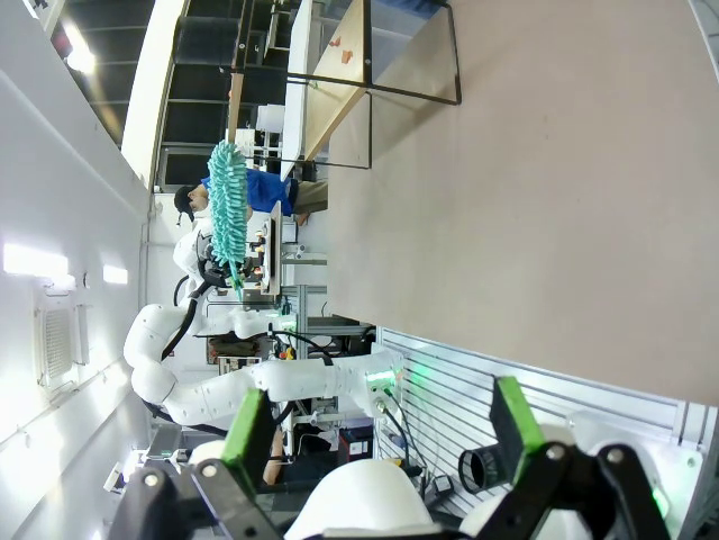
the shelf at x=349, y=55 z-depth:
58.4 cm.
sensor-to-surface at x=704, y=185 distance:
23.2 cm.
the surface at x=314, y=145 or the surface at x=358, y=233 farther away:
The surface at x=358, y=233.
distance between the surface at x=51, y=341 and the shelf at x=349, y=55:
300.9 cm.
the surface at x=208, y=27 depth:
67.7 cm.
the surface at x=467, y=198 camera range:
57.3 cm.
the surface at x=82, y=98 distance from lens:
256.3 cm.
